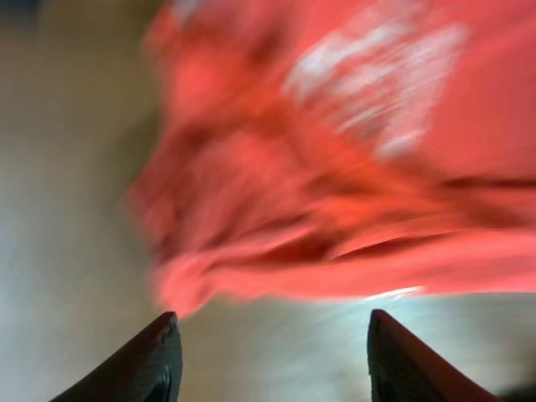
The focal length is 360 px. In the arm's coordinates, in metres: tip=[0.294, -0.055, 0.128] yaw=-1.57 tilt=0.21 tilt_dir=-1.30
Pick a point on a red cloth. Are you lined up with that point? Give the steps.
Red cloth: pixel (393, 154)
Going straight down, the gripper lands at: (230, 171)
Gap right in the image ≈ 0.109 m
Gap up in the image ≈ 0.003 m
Image right, in the arm's axes = (cos(yaw), sin(yaw)) = (cos(-1.57), sin(-1.57)) = (0.001, -1.000)
Image up, in the arm's axes = (-sin(yaw), cos(yaw)) = (1.000, 0.001)
Move = gap right · image right + gap up · image up = 0.109 · (0.001, -1.000) + 0.003 · (1.000, 0.001) = (0.003, -0.109) m
New position = tip + move = (0.294, -0.055) + (0.003, -0.109) = (0.297, -0.164) m
Distance to move = √(0.003² + (-0.109)²) = 0.109 m
Lined up (within 0.02 m)? 0.109 ≥ 0.02, so no
